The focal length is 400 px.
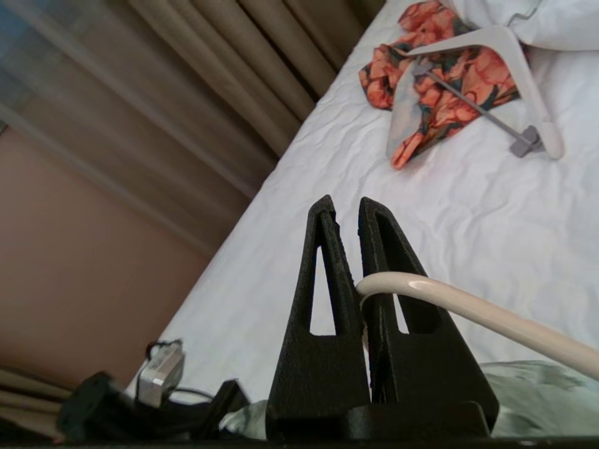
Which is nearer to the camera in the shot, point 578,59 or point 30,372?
point 578,59

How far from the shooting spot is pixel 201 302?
96.8 centimetres

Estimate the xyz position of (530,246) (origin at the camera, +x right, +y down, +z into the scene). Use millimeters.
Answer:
(322, 31, 539)

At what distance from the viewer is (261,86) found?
1.603m

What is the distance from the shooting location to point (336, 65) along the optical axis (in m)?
1.687

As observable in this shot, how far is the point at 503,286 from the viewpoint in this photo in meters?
0.536

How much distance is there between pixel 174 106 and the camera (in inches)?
60.51

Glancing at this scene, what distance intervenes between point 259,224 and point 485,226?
549mm

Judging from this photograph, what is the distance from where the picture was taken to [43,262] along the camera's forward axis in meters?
1.412

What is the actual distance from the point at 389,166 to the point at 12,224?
125.0cm

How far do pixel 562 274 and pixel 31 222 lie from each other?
1511 mm

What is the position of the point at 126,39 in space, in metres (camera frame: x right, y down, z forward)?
(-0.595, -0.637, 1.406)

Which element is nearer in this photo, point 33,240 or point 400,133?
point 400,133

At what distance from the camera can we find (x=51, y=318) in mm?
1457

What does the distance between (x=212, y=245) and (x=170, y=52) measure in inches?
30.18

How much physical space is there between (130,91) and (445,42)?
111.7 cm

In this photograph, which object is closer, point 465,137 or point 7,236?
point 465,137

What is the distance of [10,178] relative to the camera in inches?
51.92

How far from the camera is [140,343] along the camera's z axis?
1644 mm

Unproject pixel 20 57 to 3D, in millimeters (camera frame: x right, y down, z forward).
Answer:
(-856, -515, 1267)

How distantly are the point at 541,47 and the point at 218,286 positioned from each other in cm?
80.7

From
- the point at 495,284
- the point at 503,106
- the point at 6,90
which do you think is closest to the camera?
the point at 495,284

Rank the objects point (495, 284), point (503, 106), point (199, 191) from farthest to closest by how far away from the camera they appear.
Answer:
point (199, 191), point (503, 106), point (495, 284)
